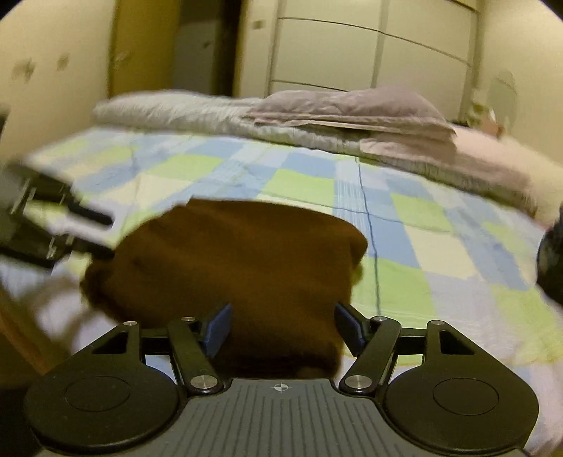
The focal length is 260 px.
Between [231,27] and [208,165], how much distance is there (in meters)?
2.186

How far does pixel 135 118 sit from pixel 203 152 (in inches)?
17.82

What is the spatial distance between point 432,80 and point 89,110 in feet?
8.841

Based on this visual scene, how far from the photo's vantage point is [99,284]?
19.5cm

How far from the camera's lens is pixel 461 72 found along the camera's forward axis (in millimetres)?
1372

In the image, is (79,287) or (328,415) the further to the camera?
(79,287)

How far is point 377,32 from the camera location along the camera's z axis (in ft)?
4.737

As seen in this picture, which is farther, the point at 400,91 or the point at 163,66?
the point at 163,66

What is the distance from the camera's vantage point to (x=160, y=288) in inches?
7.51

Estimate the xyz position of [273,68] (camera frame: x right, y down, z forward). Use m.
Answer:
(-0.081, -1.473, 1.825)

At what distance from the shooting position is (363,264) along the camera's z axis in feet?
1.046

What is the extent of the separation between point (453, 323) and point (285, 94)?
81.3 cm

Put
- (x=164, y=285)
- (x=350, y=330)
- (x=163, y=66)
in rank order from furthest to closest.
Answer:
1. (x=163, y=66)
2. (x=164, y=285)
3. (x=350, y=330)

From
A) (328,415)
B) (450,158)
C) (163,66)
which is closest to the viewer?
(328,415)

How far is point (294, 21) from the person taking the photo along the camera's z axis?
1554mm

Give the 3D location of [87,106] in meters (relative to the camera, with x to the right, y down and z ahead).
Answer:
(-1.499, -1.050, 1.353)

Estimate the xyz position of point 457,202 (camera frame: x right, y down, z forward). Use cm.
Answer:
(46.2, -11.0, 57.6)

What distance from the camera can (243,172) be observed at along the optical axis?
1.800ft

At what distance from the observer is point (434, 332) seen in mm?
75

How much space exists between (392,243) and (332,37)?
6.708 feet

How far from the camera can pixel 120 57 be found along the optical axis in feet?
4.381

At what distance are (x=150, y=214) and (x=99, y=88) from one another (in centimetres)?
196.2

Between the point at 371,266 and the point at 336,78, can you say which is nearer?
the point at 371,266
